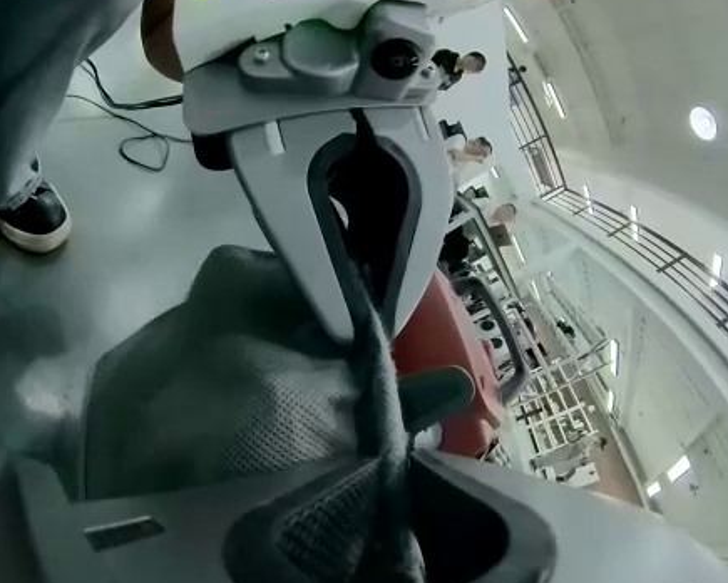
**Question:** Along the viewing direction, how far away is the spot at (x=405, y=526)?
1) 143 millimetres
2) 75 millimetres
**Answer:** 2) 75 millimetres

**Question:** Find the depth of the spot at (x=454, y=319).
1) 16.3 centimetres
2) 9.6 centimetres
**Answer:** 1) 16.3 centimetres

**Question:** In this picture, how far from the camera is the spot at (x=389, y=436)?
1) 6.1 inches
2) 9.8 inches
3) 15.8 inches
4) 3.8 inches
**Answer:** 4) 3.8 inches

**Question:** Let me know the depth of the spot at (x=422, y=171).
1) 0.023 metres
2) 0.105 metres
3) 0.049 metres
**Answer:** 2) 0.105 metres

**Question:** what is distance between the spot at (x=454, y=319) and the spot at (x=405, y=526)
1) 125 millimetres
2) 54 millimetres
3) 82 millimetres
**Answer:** 1) 125 millimetres

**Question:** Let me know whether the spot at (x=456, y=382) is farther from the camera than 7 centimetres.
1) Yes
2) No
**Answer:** 1) Yes

